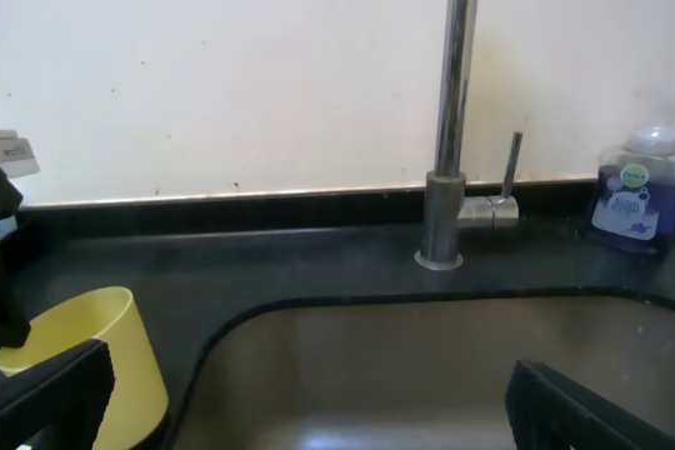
Q1. To crop away whatever lies beyond the faucet located at (449, 138), on the side opposite the soap bottle located at (644, 188), which edge of the image would you trim, left or right?
A1. left

Q2. Which way, rightward or leftward in the camera's view, must the faucet located at (449, 138) be slid to knock into the soap bottle located at (644, 188)?
A2. rightward

